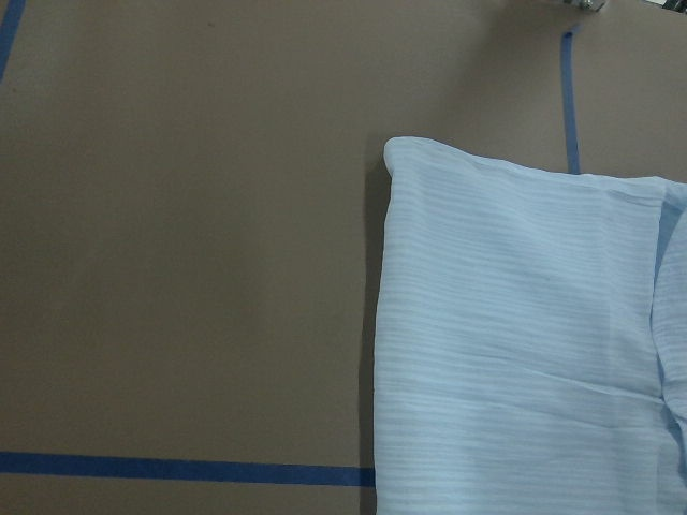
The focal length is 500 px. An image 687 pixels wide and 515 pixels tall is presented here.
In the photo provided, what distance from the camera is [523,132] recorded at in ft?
1.217

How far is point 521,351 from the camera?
32.3 cm

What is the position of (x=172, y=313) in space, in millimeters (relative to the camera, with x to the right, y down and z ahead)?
(-97, 30, 281)

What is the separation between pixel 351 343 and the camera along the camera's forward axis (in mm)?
298

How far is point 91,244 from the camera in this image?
284 mm

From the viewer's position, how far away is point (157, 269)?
28.7 centimetres

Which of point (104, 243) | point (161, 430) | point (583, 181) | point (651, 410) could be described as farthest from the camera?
point (583, 181)

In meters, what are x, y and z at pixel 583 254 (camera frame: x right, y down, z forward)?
(0.170, -0.004, 0.355)

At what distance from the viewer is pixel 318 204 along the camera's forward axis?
1.049 feet

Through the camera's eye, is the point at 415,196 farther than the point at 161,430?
Yes

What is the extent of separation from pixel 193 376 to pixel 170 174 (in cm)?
12.2

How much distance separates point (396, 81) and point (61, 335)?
27.0 centimetres

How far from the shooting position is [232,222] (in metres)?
0.304

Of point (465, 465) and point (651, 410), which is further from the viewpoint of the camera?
point (651, 410)

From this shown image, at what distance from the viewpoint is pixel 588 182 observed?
371 millimetres

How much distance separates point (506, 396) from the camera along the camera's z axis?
312 mm

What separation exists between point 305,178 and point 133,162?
105 mm

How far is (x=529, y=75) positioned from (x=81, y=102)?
0.319 meters

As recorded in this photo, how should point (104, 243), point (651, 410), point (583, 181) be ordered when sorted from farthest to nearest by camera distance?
point (583, 181) → point (651, 410) → point (104, 243)

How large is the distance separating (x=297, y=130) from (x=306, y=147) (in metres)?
0.014

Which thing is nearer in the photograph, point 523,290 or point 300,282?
point 300,282

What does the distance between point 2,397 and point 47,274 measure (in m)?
0.067

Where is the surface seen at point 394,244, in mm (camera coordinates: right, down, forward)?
(32, -10, 317)
